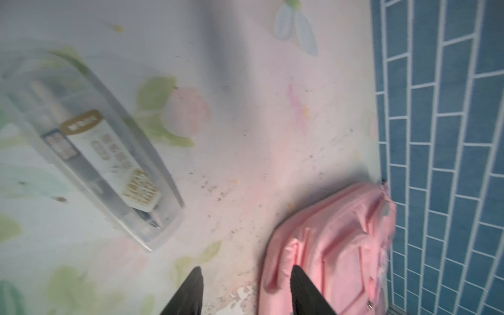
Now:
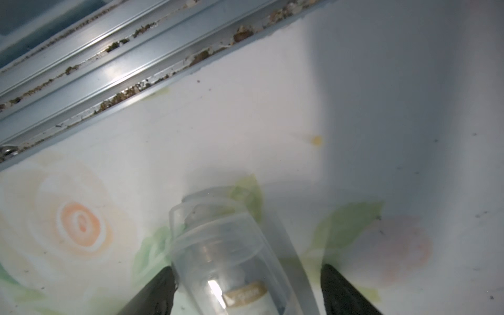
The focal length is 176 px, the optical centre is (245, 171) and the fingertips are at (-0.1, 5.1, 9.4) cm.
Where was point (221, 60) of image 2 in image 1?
out of view
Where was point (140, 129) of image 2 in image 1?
out of view
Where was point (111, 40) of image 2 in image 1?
out of view
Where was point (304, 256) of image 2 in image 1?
[135, 116]
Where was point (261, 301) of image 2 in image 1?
[99, 126]
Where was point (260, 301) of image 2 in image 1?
[98, 126]
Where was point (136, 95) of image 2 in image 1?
out of view
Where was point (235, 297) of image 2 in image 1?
[75, 124]
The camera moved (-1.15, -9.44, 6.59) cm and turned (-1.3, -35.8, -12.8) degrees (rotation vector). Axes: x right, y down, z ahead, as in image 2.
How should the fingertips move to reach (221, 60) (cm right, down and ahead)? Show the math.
In image 1: out of view, so can't triangulate
Depth by eye ≈ 7.7 cm
Right of the camera ≈ -1.1 cm
Down from the camera ≈ -4.5 cm
Offset = (right, down, depth) - fingertips = (-1.1, -4.5, 7.7) - (-0.1, 5.1, 9.4) = (-1.0, -9.6, -1.7) cm
Between the fingers? no
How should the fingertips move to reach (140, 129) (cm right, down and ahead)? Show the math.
In image 1: out of view, so can't triangulate
Depth by eye ≈ 8.4 cm
Right of the camera = (x - centre x) · depth / focal length = (140 - 245) · 8.4 / 176 = -5.0 cm
Down from the camera = (y - centre y) · depth / focal length = (129 - 171) · 8.4 / 176 = -2.0 cm
Offset = (right, down, depth) - fingertips = (-5.0, -2.0, 8.4) - (-0.1, 5.1, 9.4) = (-4.9, -7.1, -1.0) cm
Between the fingers? no
